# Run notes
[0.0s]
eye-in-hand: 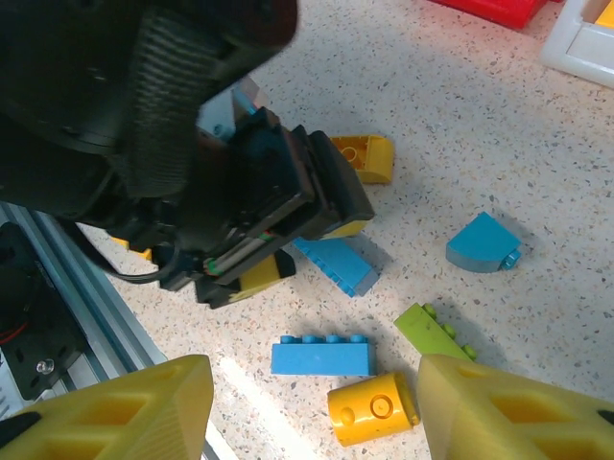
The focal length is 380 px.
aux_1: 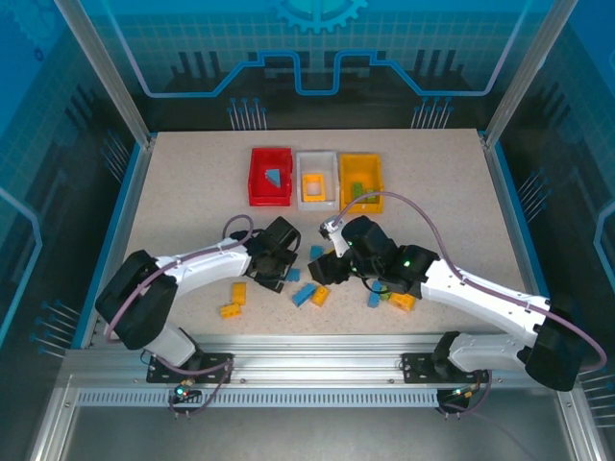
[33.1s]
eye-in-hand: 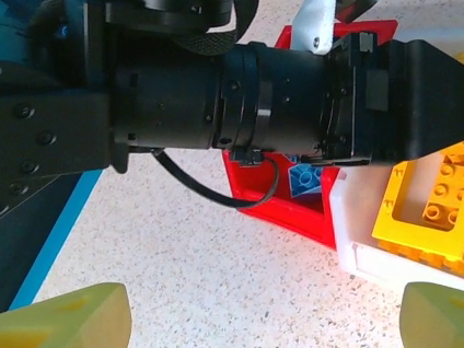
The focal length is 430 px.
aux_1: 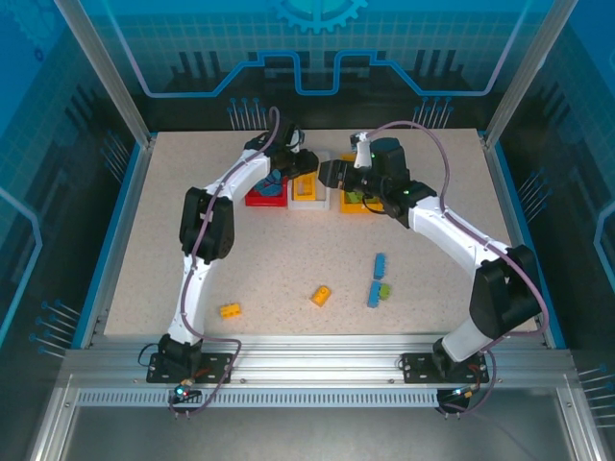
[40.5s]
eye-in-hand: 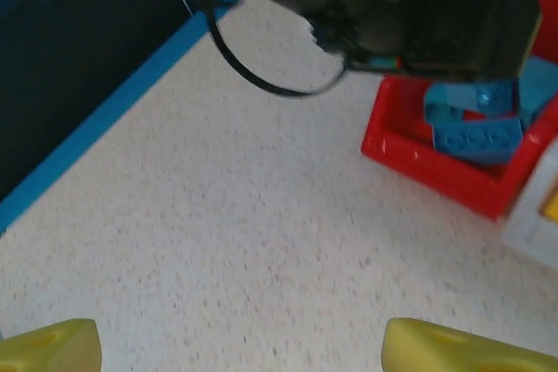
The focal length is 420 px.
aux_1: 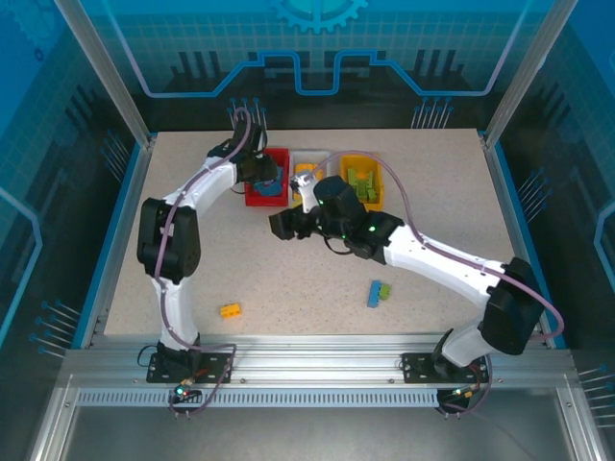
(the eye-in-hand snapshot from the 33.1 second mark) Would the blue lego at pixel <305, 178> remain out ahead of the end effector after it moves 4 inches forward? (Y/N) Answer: Y
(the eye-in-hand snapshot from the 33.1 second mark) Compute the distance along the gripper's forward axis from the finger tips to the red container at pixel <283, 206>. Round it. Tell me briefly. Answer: Around 9 inches to go.
